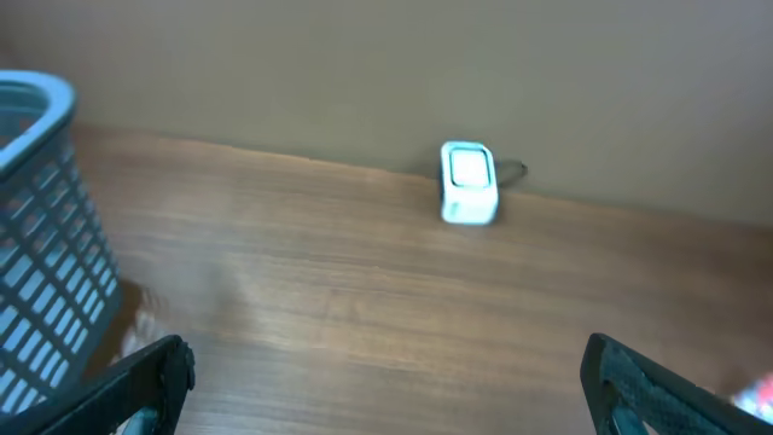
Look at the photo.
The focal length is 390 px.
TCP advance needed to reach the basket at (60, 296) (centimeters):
23.8
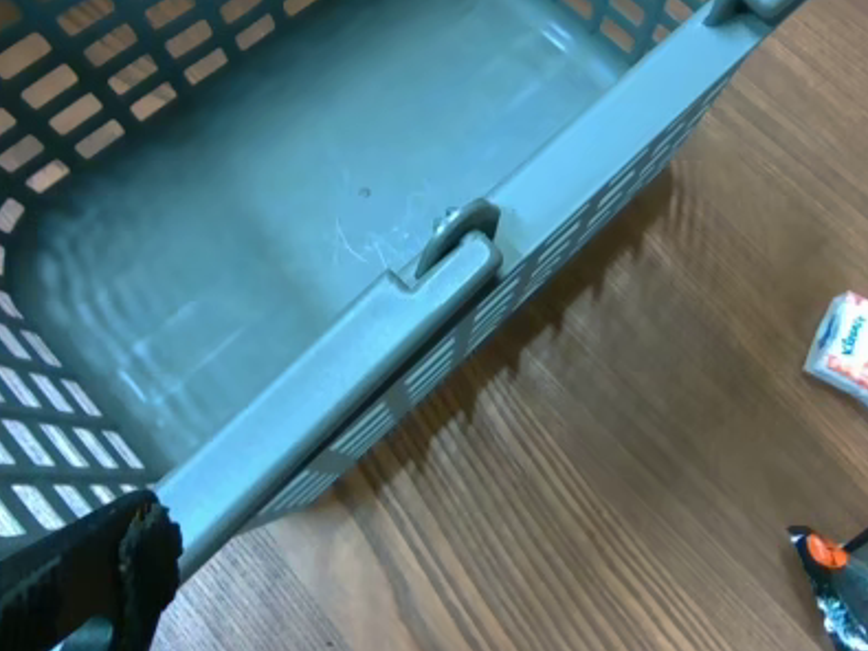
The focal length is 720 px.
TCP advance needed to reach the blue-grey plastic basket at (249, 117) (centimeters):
35.7
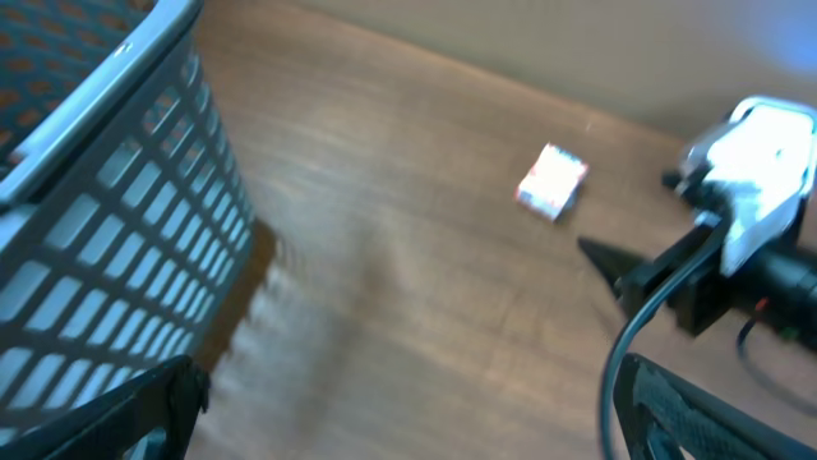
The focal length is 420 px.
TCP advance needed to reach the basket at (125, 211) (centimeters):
13.3
